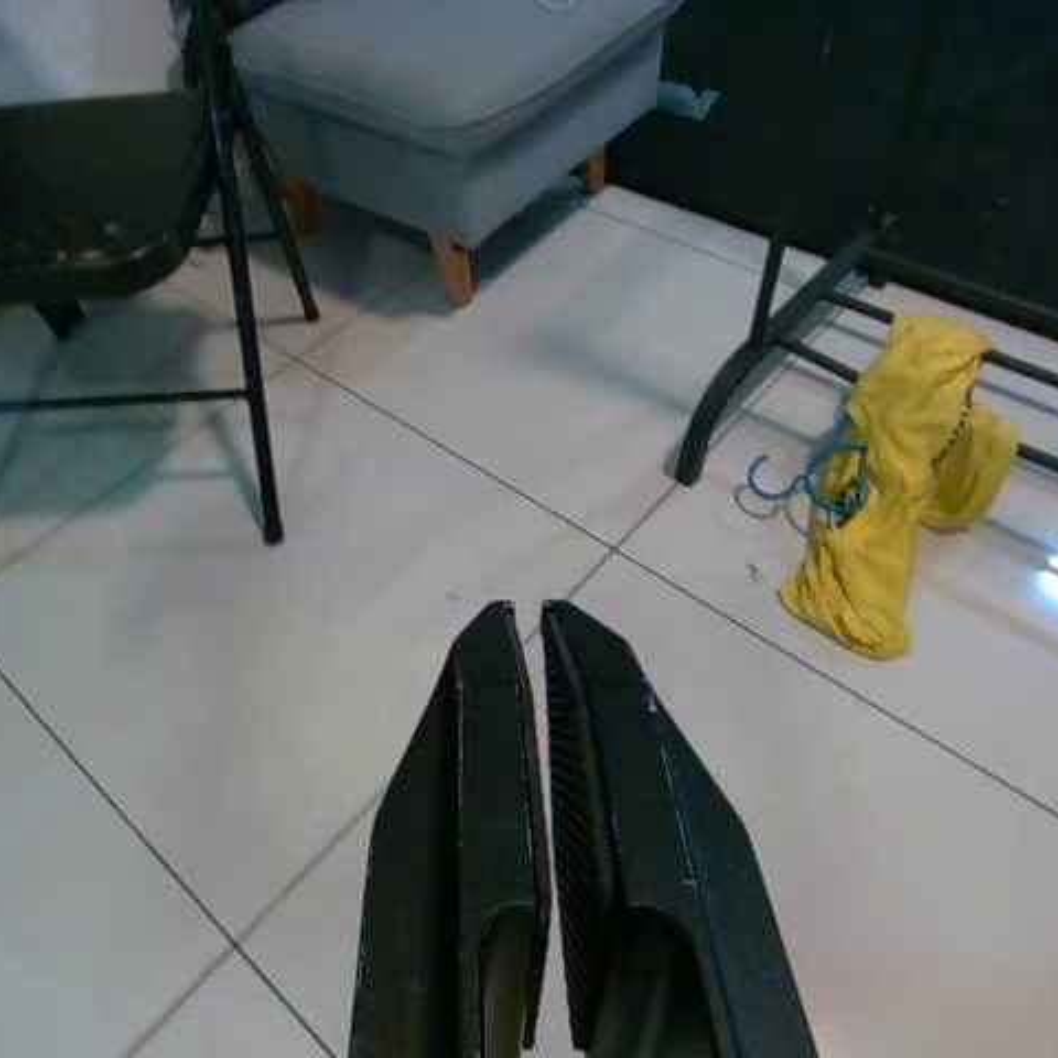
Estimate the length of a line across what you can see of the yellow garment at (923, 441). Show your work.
True size ≈ 36.8 cm
Edge pixels: (828, 633), (978, 334)
Apparent size = √((978 - 828)² + (633 - 334)²) = 335 px
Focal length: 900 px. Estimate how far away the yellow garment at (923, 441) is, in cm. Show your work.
Depth = focal length × true size / apparent size = 900 × 36.8 / 335 = 98.9 cm
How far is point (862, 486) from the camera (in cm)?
94.6
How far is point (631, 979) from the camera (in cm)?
6.9
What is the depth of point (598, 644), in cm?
9.6
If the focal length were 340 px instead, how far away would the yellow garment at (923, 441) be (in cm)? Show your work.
Depth = focal length × true size / apparent size = 340 × 36.8 / 335 = 37.3 cm
